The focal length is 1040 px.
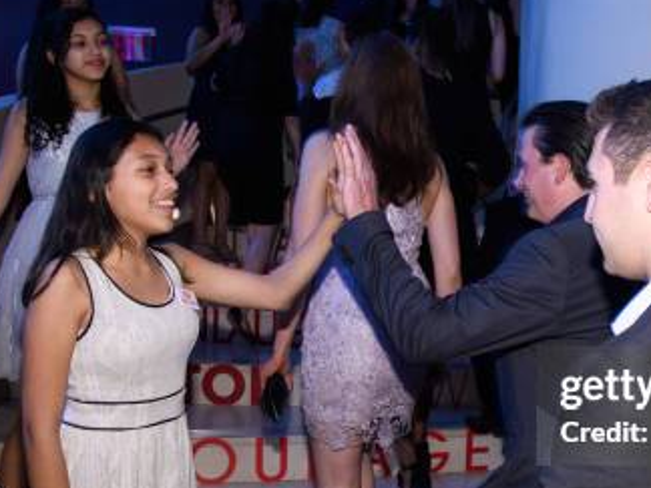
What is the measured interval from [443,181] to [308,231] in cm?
45

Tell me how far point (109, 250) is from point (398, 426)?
114cm

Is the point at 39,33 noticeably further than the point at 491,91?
No

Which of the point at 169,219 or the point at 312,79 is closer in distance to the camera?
the point at 169,219

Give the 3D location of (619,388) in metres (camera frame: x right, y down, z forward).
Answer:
(0.34, 0.17, 1.17)

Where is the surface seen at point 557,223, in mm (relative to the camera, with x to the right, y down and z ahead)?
(442, -39, 1948)

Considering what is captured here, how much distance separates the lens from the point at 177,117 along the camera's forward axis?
27.2 feet

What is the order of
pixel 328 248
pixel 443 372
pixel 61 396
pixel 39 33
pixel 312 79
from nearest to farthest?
pixel 61 396 < pixel 328 248 < pixel 39 33 < pixel 443 372 < pixel 312 79

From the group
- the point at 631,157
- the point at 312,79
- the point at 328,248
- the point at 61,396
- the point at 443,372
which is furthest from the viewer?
the point at 312,79

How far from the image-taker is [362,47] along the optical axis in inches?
117

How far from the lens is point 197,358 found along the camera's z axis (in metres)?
4.43

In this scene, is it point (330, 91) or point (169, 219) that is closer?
point (169, 219)

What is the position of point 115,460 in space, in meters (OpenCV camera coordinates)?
(-0.46, 0.48, 2.34)

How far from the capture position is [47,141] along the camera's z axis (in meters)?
3.53

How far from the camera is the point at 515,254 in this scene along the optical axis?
188 cm

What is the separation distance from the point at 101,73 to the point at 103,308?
1.53m

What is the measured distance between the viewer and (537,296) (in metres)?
1.82

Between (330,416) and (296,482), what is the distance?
927 mm

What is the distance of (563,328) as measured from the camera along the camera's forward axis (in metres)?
1.85

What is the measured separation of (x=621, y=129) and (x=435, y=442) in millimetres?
2952

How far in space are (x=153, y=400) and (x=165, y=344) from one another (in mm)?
131

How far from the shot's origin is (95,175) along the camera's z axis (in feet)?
8.10

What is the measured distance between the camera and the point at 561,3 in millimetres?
2817
